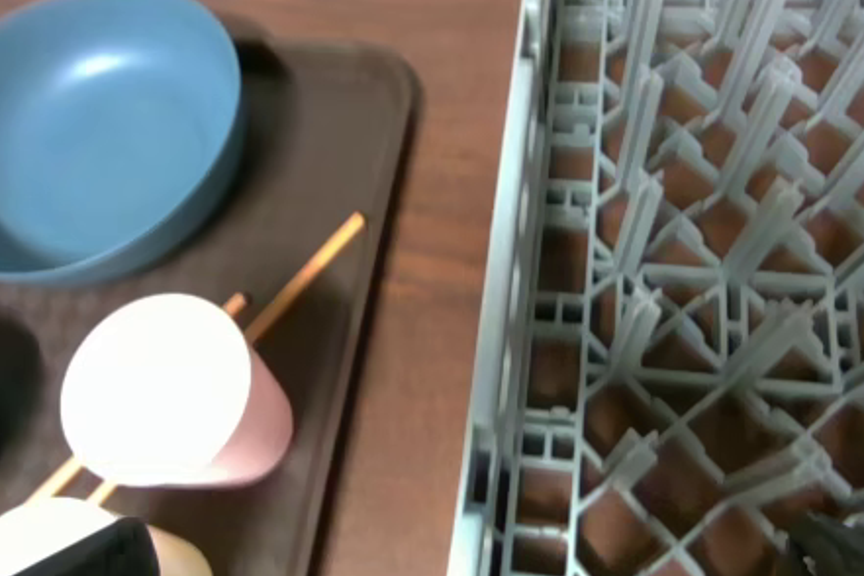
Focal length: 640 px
[request] Which half of the photo should I crop off to remove the small light-blue bowl at pixel (67,155), left or right?
[reply] Left.
[request] Suppose a fan blew on the small light-blue bowl at pixel (67,155) from the side that faces away from the centre of the picture. Which way would it get pushed, right or left?
[reply] Right.
